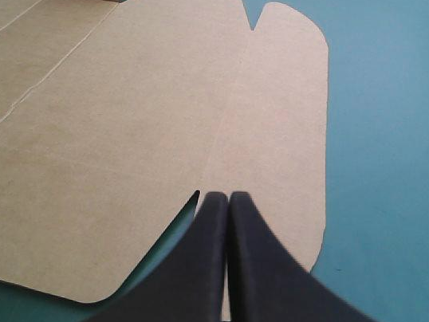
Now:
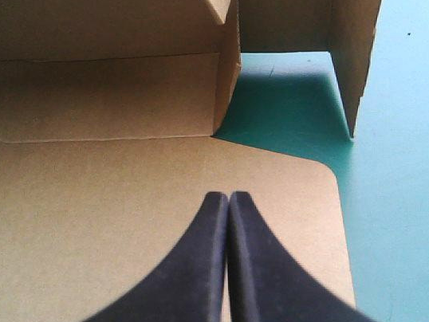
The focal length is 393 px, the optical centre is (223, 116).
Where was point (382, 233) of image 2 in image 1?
hidden
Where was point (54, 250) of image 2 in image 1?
out of view
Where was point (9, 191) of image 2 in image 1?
out of view
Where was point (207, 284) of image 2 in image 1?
on the gripper
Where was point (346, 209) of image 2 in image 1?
hidden
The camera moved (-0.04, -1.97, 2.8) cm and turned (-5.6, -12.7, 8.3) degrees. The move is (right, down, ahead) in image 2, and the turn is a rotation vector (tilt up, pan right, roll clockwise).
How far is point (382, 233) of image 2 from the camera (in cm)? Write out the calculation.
Match in image 1: hidden, so can't triangulate
Depth ≈ 25.5 cm
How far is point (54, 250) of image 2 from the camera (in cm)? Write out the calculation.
Match in image 1: out of view, so can't triangulate
Depth ≈ 27.7 cm
